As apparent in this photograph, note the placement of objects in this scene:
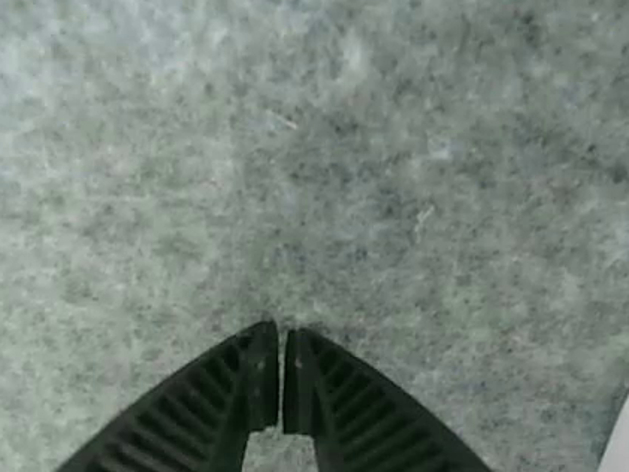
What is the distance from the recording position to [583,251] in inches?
4.85

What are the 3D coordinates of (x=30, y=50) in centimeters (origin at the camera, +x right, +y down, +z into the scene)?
(-4.6, -3.0, 11.1)

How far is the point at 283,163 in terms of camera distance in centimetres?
11.7

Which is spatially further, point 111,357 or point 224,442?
point 111,357

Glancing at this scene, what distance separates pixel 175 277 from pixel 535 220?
0.066m

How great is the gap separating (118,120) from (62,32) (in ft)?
0.053

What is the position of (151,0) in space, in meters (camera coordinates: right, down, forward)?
(-0.026, -0.038, 0.109)

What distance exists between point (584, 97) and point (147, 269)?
0.083 metres

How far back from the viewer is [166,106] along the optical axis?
0.114 m

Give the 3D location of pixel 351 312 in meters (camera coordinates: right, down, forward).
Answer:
(0.007, 0.014, 0.125)

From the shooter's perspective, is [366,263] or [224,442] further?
[366,263]

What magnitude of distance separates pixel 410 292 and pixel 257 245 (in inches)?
1.16

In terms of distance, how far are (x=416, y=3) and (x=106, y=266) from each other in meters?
0.070

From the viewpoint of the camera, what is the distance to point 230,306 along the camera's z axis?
12.4 cm

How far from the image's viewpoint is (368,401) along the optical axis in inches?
4.19

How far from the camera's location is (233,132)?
0.379ft

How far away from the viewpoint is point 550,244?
0.402ft

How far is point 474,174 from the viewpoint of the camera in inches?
4.67

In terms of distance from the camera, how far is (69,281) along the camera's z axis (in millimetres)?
122
